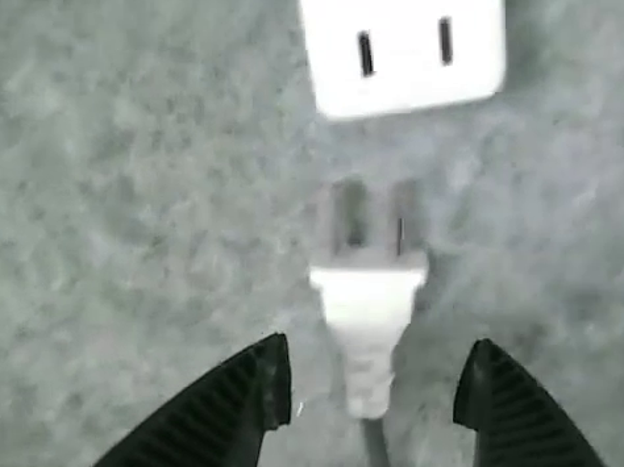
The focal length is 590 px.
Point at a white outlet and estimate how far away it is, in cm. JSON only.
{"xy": [403, 20], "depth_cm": 9.3}
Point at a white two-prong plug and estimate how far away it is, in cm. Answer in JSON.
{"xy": [369, 270], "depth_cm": 12.9}
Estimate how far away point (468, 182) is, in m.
0.123
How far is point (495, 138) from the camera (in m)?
0.119
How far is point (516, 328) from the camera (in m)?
0.139
